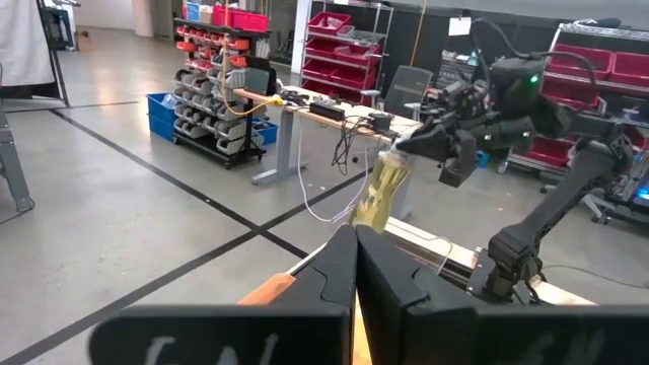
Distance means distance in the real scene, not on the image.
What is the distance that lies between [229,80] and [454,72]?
3.23m

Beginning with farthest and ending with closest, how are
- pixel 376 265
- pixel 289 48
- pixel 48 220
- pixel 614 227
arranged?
1. pixel 289 48
2. pixel 614 227
3. pixel 48 220
4. pixel 376 265

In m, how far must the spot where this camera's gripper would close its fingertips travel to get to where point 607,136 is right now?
0.72

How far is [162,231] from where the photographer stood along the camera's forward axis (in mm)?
2142

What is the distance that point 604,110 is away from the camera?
3.54 m

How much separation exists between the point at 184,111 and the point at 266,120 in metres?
0.85

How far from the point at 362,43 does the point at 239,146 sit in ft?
9.29

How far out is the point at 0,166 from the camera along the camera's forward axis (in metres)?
2.02

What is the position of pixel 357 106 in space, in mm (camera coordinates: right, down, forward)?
(239, -619, 2590)

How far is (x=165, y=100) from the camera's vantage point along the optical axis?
352.2 centimetres

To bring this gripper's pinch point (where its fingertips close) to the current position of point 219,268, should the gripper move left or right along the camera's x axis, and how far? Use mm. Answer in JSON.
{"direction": "left", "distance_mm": 639}

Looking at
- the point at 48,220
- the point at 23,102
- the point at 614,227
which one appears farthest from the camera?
the point at 23,102

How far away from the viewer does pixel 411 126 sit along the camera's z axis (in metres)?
2.38

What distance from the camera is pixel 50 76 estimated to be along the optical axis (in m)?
4.00

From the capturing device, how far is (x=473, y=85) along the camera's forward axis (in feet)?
1.62

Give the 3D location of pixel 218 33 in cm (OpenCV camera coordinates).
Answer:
(-94.0, -131.1, 282.4)

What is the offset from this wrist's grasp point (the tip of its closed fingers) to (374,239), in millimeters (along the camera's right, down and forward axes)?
(3, -4, -17)

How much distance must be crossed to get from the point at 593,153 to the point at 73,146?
12.516 ft

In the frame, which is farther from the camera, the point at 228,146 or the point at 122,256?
the point at 228,146

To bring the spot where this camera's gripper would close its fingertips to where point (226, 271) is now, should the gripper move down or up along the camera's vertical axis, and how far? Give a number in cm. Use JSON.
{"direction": "down", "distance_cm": 47.8}

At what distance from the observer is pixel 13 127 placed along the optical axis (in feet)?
10.59

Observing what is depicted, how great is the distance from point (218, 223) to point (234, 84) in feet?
3.94

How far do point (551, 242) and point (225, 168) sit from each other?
2.99 metres

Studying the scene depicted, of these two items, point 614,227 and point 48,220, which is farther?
point 614,227

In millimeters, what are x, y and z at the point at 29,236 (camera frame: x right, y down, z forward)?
(-1744, 301, 1904)

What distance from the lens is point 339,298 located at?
61 mm
